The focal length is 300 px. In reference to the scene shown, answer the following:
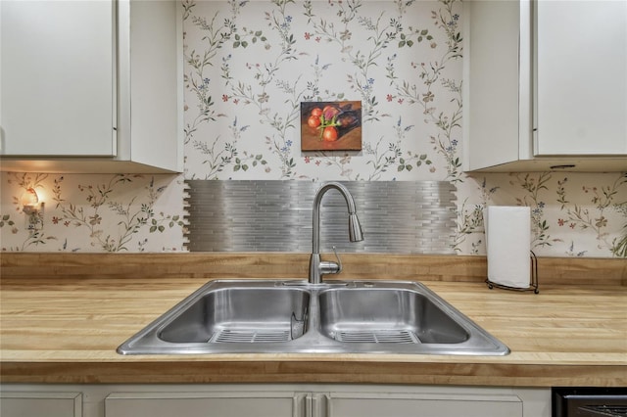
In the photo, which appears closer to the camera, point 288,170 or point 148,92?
point 148,92

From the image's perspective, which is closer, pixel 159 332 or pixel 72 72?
pixel 159 332

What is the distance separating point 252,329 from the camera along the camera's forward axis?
1.15 m

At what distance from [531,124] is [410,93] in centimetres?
52

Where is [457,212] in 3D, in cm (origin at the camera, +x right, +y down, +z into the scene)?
(64, 2, 133)

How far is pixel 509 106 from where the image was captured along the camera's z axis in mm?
1010

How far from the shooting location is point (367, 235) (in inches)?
51.8

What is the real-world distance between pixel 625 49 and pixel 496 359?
103 centimetres

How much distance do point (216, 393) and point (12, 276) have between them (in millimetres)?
1278

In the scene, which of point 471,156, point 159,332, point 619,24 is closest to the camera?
point 159,332

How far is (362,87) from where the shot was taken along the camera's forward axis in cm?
133

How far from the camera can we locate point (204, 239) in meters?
1.33

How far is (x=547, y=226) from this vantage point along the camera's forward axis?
4.23 ft

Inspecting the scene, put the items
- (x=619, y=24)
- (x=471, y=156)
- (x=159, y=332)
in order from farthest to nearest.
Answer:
(x=471, y=156)
(x=619, y=24)
(x=159, y=332)

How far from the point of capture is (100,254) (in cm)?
131

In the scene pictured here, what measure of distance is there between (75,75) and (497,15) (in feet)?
4.78

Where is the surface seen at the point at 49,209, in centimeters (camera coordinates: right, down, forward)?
(-118, 1, 133)

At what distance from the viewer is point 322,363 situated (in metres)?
0.64

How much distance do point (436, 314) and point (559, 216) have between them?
0.76 metres

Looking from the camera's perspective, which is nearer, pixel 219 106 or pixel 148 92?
pixel 148 92

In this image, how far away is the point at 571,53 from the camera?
3.06ft

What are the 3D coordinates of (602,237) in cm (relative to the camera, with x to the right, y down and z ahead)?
(122, 12, 127)

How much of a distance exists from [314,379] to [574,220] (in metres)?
1.32
